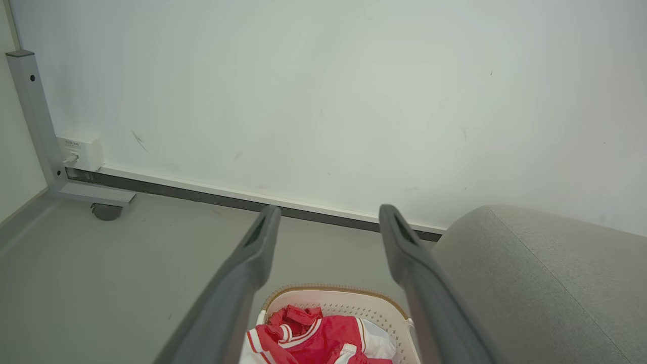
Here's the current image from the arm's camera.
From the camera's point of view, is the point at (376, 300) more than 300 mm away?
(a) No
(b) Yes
b
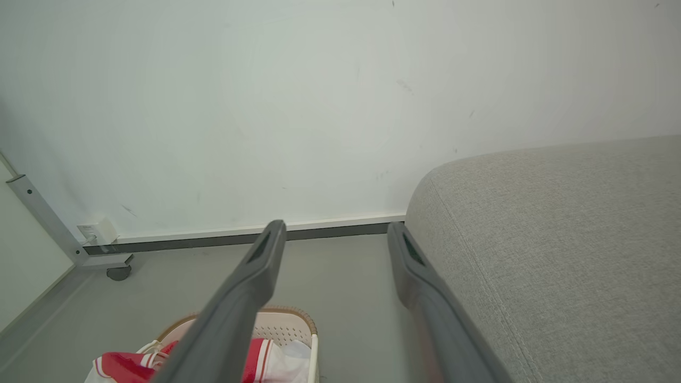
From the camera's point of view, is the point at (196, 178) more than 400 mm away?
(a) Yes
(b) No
a
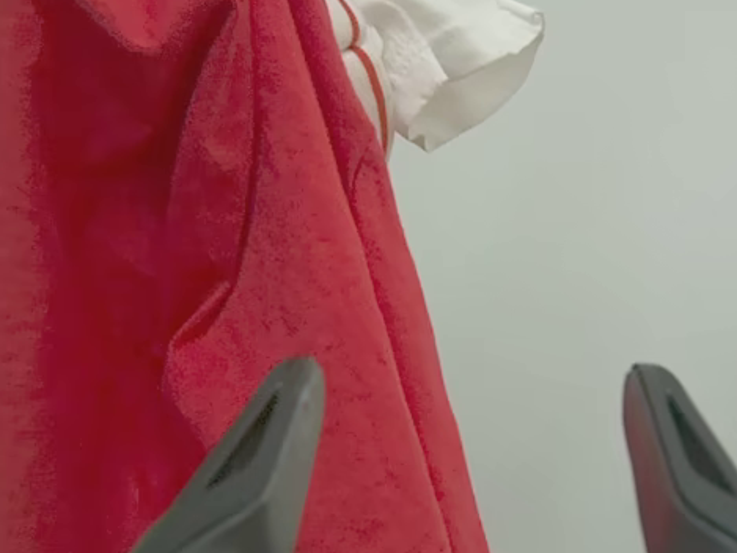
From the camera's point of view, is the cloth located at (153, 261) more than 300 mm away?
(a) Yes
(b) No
b
